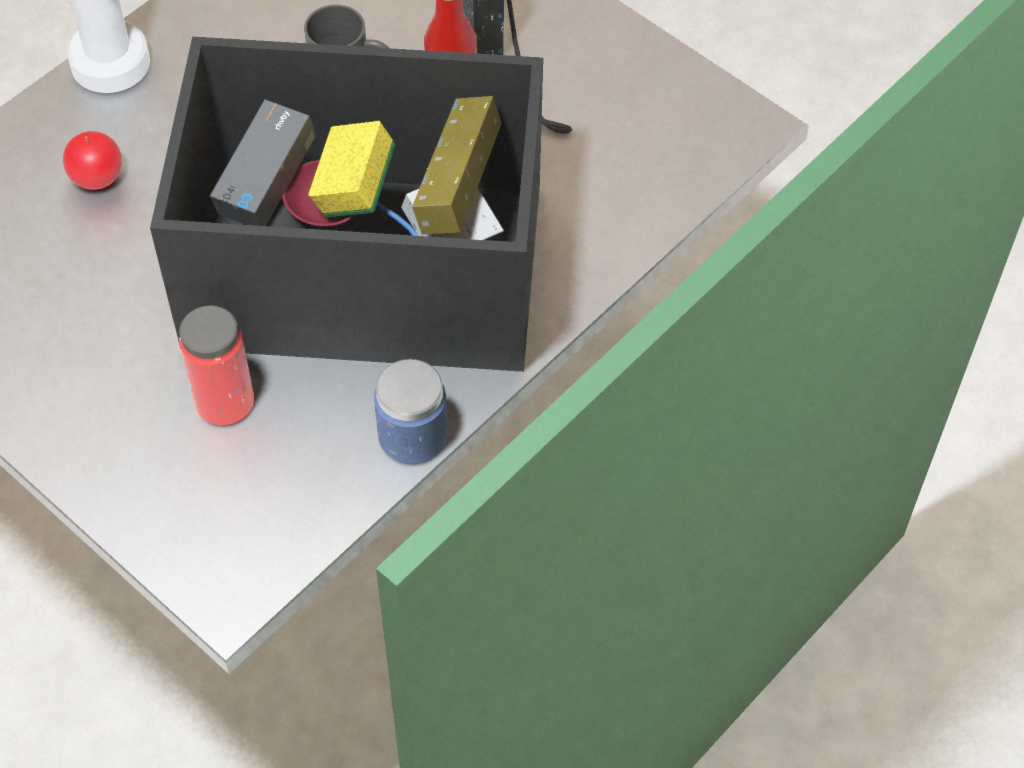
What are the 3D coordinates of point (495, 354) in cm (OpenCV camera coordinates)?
(-1.8, -3.2, 208.2)

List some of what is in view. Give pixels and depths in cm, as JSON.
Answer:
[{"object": "box", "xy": [457, 166], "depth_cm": 200.1}]

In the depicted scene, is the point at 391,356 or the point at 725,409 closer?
the point at 725,409

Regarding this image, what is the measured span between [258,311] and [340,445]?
0.17 metres

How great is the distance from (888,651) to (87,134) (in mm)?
1302

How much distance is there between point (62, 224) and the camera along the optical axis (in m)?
2.21

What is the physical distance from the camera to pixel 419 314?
2.03m

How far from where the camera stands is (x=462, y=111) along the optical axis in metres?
2.07

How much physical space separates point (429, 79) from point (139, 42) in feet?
1.43

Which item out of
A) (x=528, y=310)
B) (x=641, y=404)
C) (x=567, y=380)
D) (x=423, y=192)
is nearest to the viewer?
(x=641, y=404)

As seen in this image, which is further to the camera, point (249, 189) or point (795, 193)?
point (249, 189)

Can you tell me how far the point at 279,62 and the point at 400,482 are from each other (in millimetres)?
475

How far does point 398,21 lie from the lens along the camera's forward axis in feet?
7.82

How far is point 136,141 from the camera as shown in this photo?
7.477 ft

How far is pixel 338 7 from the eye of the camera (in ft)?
7.38

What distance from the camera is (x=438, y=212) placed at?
196.8 cm

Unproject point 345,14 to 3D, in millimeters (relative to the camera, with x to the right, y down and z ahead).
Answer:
(-196, -434, 2258)

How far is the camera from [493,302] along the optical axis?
6.559 ft
